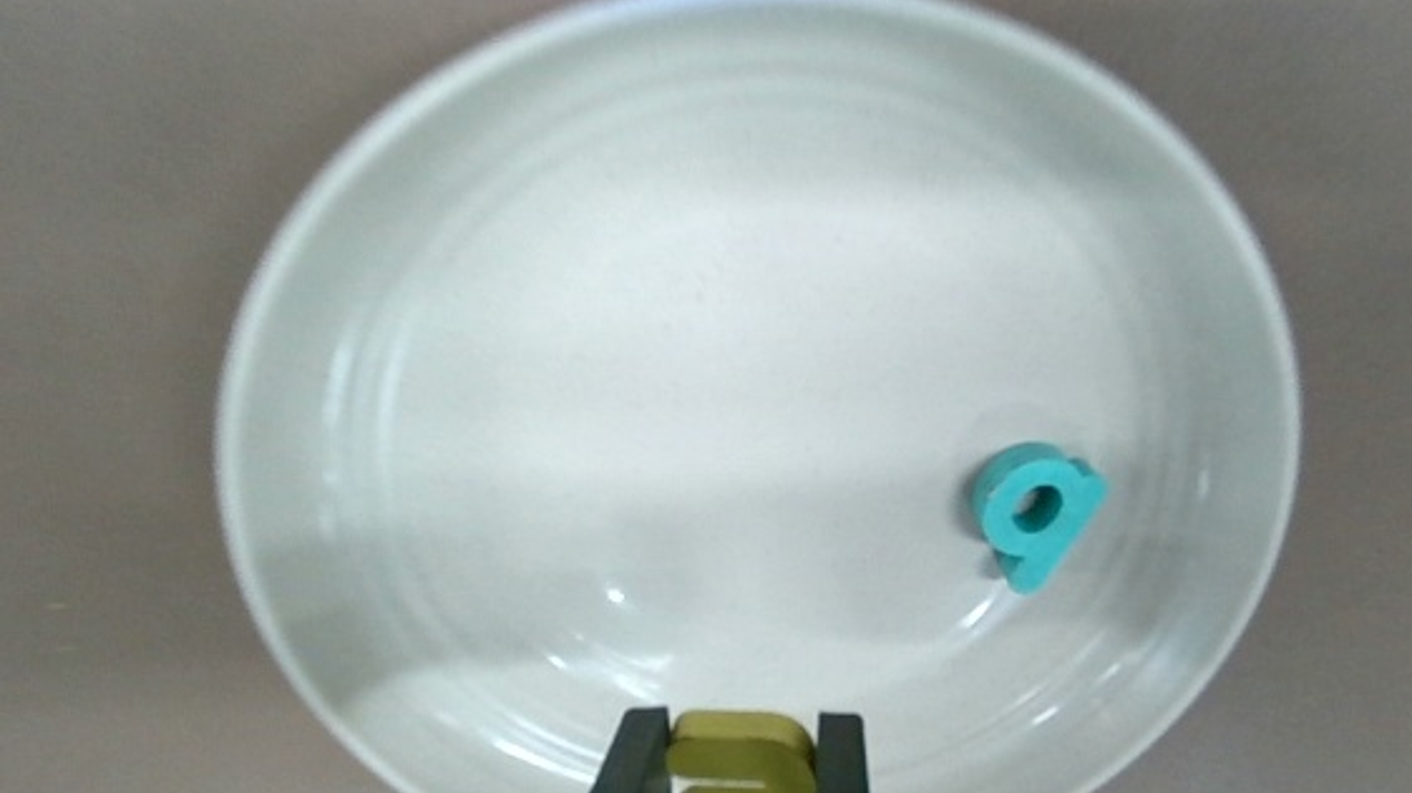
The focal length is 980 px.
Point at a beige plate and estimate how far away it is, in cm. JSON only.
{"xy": [633, 313], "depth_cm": 18.2}
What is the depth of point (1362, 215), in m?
0.190
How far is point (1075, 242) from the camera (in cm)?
17.9
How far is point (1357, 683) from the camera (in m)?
0.248
